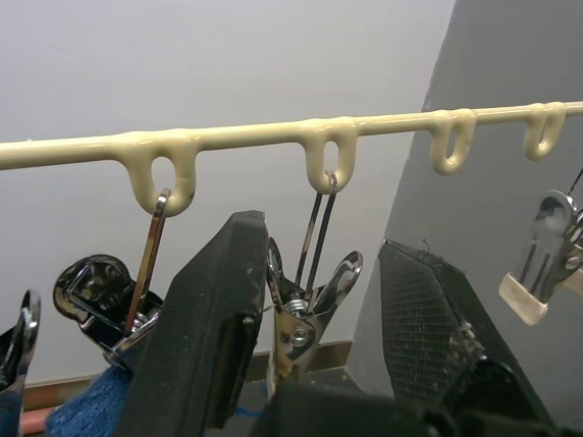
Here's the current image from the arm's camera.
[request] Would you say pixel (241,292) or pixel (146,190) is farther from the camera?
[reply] pixel (146,190)
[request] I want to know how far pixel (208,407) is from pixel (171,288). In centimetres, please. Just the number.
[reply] 2.3
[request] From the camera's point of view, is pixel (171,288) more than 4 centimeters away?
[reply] yes
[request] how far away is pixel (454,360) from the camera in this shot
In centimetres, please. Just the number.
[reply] 6.7
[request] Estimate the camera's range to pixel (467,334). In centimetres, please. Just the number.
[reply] 6.6
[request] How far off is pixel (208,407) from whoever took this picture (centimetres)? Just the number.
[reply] 5.5
